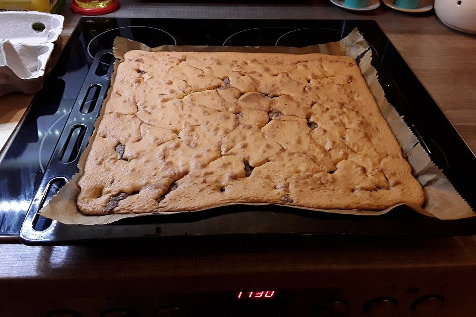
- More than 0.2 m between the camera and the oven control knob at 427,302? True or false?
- True
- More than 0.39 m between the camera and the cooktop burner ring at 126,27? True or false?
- True
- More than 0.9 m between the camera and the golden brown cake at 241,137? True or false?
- False
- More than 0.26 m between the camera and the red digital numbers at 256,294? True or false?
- True
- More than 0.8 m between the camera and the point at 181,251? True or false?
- False
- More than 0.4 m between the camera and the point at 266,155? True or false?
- True
